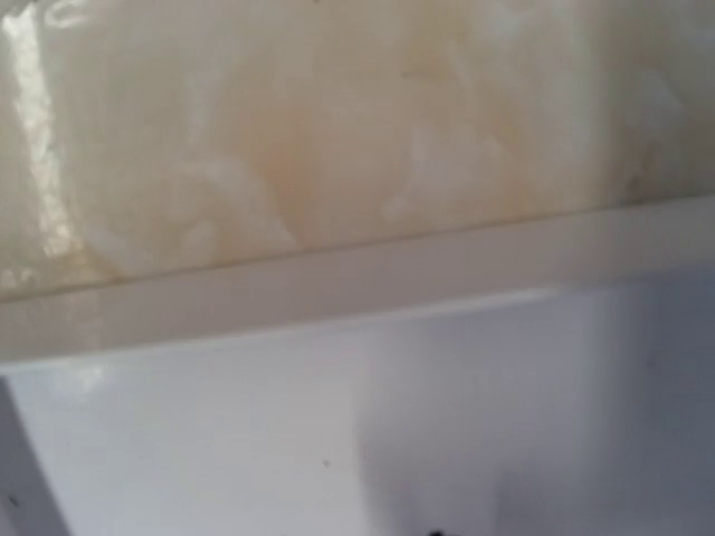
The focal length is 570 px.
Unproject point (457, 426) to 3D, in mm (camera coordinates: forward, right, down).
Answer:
(120, 23, 34)

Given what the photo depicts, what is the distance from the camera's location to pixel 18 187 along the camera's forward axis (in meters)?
0.10

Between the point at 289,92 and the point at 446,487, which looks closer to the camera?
the point at 289,92

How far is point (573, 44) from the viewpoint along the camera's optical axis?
0.10 metres

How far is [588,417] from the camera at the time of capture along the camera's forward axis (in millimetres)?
120

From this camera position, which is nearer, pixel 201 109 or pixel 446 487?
pixel 201 109

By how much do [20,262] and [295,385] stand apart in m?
0.06

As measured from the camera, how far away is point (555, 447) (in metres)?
0.12

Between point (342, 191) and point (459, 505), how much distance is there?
0.08 metres

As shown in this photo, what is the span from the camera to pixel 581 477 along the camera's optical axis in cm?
12.6

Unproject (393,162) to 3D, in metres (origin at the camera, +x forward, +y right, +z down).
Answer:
(0.104, 0.008, -0.019)

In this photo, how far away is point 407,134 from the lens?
4.03 inches

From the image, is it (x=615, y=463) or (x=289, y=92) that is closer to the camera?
(x=289, y=92)

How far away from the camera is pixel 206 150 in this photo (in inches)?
4.00

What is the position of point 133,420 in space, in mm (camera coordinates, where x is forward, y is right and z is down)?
(116, -47, 33)

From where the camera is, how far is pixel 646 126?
103mm

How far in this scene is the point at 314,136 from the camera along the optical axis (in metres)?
0.10

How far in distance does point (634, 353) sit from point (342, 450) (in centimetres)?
6.7

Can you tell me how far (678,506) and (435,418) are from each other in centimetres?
7.6

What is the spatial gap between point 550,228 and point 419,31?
4.4 cm

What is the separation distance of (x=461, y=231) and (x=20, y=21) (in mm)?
93
